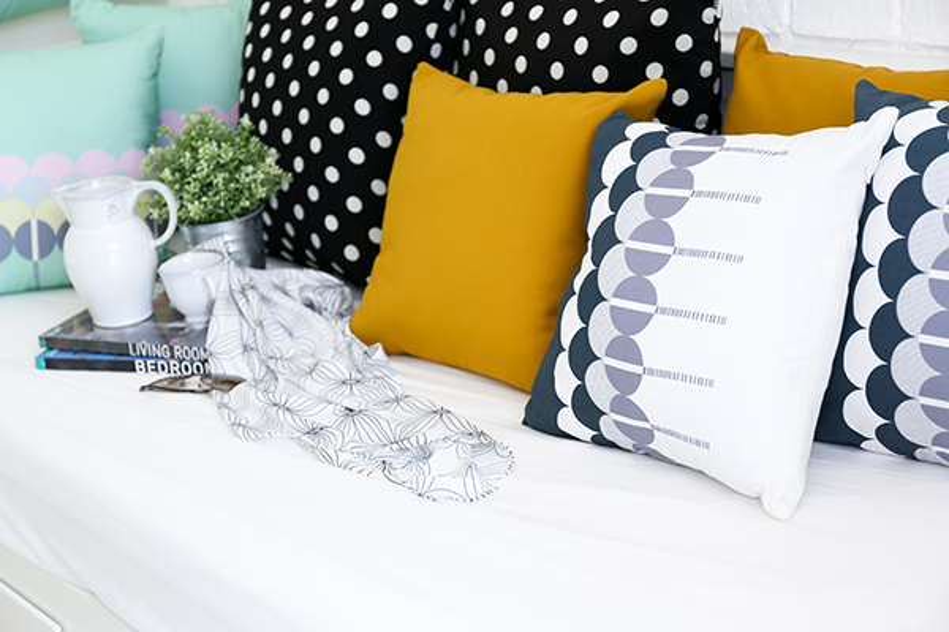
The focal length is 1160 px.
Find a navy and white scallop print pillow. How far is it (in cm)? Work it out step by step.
Location: (709, 299)
Endpoints: (652, 454), (769, 138)
Size in pixels = sqrt((769 - 652)**2 + (454 - 138)**2) = 337 px
Real size ~ 38.2 cm
Depth = focal length * real size / size in pixels = 1160 * 38.2 / 337 = 131.5 cm
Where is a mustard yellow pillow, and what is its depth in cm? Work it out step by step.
Location: (484, 221)
Endpoints: (427, 357), (538, 95)
Size in pixels = sqrt((538 - 427)**2 + (357 - 95)**2) = 285 px
Real size ~ 38.8 cm
Depth = focal length * real size / size in pixels = 1160 * 38.8 / 285 = 157.9 cm
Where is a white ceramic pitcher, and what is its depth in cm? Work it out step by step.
Location: (111, 247)
Endpoints: (103, 177), (120, 326)
Size in pixels = sqrt((120 - 103)**2 + (326 - 177)**2) = 150 px
Real size ~ 22.4 cm
Depth = focal length * real size / size in pixels = 1160 * 22.4 / 150 = 173.2 cm
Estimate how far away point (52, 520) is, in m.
1.51
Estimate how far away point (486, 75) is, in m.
1.77
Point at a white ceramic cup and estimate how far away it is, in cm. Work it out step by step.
Location: (193, 282)
Endpoints: (189, 323), (196, 250)
Size in pixels = sqrt((196 - 189)**2 + (323 - 250)**2) = 73 px
Real size ~ 11.1 cm
Depth = focal length * real size / size in pixels = 1160 * 11.1 / 73 = 176.4 cm
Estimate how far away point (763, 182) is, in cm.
131.0
